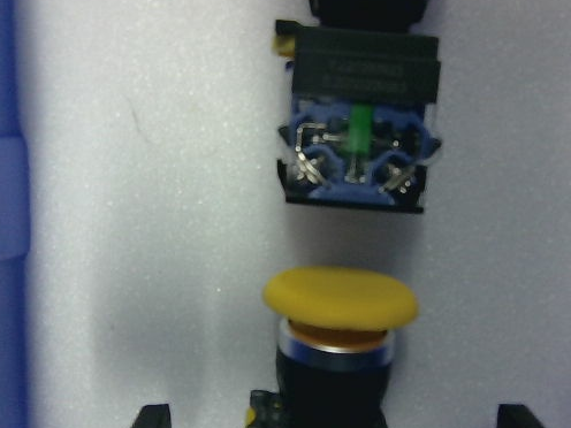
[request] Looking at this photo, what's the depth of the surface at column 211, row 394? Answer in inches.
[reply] Approx. 6.2 in
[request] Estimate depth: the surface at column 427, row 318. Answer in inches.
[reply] Approx. 6.1 in
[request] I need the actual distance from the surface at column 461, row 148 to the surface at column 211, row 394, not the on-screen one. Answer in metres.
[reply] Approx. 0.102 m
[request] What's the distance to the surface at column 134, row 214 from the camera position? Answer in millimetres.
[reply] Approx. 153 mm
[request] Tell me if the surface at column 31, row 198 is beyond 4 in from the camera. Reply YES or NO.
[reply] YES
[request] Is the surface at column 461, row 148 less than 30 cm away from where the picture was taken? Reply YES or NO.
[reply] YES
